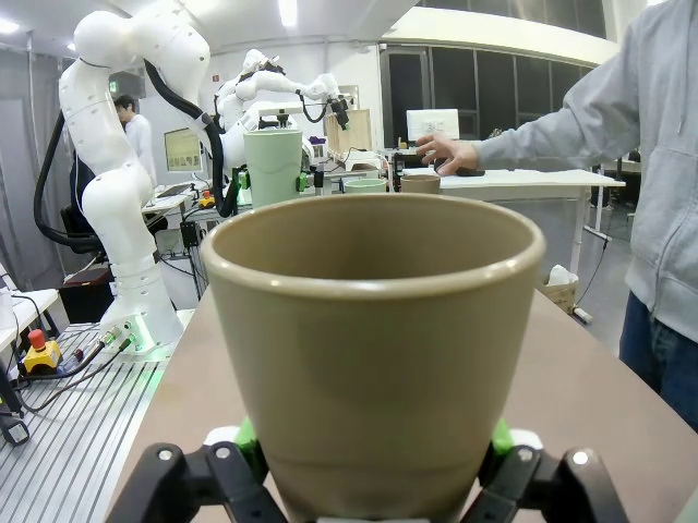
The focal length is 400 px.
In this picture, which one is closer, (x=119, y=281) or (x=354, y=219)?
(x=354, y=219)

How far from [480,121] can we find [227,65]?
10.664 feet

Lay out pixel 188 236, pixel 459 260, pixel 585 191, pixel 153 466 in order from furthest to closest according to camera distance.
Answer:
pixel 188 236 > pixel 585 191 > pixel 459 260 > pixel 153 466

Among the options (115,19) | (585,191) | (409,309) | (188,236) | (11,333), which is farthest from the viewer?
(188,236)

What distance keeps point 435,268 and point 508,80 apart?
17.787 feet

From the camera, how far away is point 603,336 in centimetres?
166.6

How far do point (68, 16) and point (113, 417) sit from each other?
3.88m

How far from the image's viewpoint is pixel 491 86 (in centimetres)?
444.4

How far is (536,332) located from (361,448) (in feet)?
1.41

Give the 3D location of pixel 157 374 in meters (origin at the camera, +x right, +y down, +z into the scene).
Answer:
(-0.384, 0.213, 0.766)

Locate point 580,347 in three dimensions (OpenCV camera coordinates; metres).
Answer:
(0.272, 0.083, 0.387)

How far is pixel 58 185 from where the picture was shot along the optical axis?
123.03 inches

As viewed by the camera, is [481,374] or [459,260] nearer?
[481,374]

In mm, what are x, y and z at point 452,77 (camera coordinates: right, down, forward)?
(1404, -2436, 4411)

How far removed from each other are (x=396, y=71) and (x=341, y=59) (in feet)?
2.24

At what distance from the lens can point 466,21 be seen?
4109 millimetres

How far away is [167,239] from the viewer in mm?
2498

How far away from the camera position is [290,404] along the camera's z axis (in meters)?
0.08

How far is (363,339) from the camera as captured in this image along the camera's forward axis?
0.214 feet

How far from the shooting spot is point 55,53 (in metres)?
2.79

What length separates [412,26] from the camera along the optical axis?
13.620 feet

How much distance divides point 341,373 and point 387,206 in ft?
0.22

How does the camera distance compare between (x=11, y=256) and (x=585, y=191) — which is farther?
(x=11, y=256)
